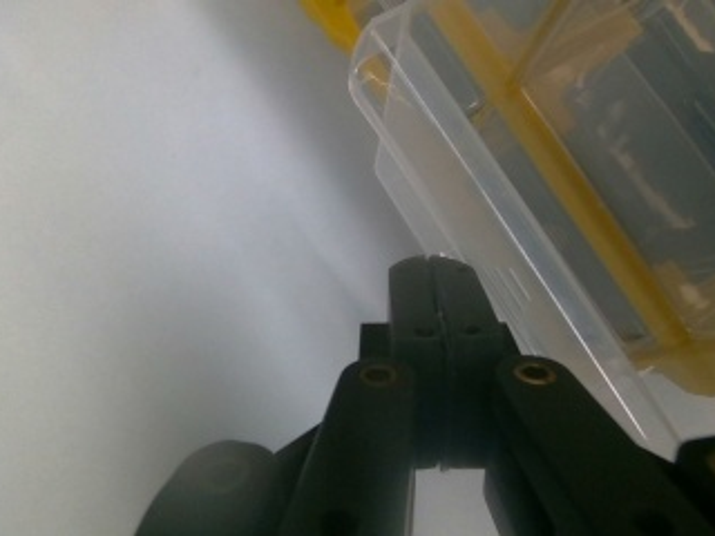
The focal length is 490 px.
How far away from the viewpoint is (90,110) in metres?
0.30

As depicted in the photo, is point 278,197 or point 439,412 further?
point 278,197

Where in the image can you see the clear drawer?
[537,211]

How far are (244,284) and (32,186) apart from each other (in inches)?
5.28

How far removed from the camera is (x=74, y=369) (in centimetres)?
27.4

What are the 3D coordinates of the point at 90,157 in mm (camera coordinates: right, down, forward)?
(-156, -65, 293)

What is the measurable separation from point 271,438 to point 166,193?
154mm

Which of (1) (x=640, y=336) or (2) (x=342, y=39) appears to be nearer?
(1) (x=640, y=336)

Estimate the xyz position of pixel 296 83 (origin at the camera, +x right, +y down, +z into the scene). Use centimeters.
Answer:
(-3.8, -11.5, 30.5)

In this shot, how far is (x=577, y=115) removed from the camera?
182 millimetres

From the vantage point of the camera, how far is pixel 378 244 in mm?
292

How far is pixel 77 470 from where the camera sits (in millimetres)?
267

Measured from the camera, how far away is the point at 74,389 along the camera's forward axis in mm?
273

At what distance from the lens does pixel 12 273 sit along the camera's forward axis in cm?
28.1

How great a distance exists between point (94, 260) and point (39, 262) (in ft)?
0.10

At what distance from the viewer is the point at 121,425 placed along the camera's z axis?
10.67 inches

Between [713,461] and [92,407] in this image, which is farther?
[92,407]

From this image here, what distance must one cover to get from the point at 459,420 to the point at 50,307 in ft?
0.89
